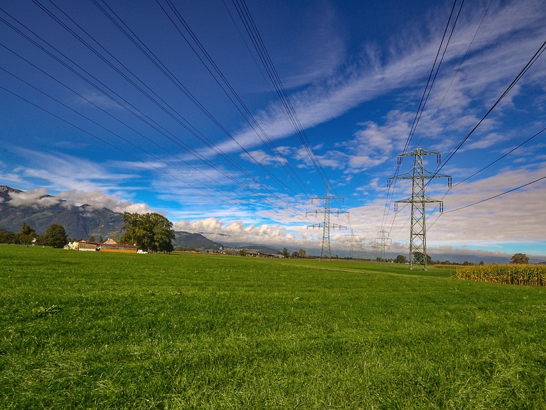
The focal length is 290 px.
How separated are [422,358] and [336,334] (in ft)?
7.65

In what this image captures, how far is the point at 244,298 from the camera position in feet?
43.9

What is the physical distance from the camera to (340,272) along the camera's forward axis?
48126 mm

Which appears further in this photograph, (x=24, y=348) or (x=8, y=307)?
(x=8, y=307)

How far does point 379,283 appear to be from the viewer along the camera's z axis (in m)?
27.2

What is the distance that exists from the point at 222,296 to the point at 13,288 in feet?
28.5

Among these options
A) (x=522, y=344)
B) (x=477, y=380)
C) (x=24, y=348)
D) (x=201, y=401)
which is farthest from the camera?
(x=522, y=344)

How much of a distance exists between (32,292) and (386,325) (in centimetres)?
1349

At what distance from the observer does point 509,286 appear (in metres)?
35.5

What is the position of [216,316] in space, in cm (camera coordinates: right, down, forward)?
(-185, 368, 947)

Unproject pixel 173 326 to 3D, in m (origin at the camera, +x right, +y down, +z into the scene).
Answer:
(-2.77, 3.40, 8.08)

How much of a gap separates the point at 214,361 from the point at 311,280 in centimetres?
2204

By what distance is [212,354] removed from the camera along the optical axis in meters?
5.99

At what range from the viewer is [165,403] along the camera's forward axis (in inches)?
164

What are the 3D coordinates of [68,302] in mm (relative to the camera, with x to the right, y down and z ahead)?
(-7237, 3467, 10436)

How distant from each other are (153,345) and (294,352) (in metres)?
3.14

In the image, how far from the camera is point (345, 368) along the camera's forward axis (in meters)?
5.44

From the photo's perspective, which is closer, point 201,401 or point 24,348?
point 201,401

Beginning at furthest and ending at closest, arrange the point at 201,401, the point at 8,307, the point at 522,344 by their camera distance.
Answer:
the point at 8,307, the point at 522,344, the point at 201,401

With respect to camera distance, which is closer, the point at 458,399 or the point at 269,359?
the point at 458,399

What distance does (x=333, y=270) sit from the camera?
55431mm

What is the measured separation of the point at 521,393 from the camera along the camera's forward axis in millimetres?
4610

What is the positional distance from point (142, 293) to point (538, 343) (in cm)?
1441
